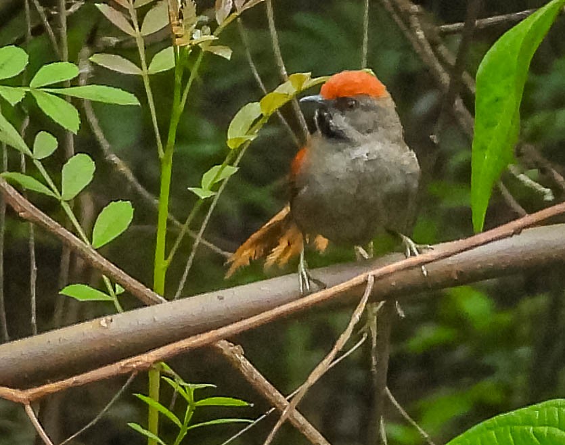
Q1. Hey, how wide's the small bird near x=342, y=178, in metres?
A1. Best guess: 0.042 metres.

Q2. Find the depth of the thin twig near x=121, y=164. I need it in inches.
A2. Its depth is about 17.6 inches.

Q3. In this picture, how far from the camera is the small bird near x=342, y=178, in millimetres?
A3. 431 millimetres, roughly.

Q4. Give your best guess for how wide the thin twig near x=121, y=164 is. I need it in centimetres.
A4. Probably around 0.4 centimetres.

